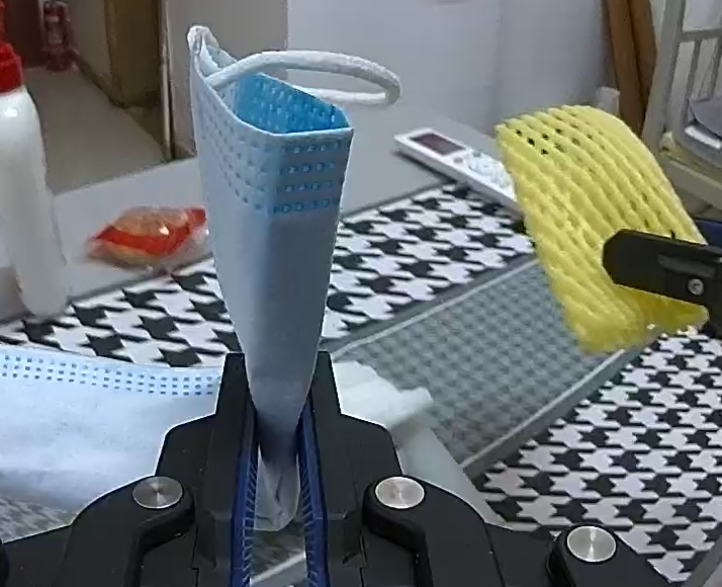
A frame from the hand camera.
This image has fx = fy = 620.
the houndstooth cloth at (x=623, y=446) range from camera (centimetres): 31.7
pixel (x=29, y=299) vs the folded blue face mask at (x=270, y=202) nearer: folded blue face mask at (x=270, y=202)
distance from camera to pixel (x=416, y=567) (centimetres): 7.7
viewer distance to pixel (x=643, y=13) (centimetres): 205.1
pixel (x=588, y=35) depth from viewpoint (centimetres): 206.1
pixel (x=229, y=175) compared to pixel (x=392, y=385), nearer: pixel (x=229, y=175)
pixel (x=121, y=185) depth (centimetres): 51.5
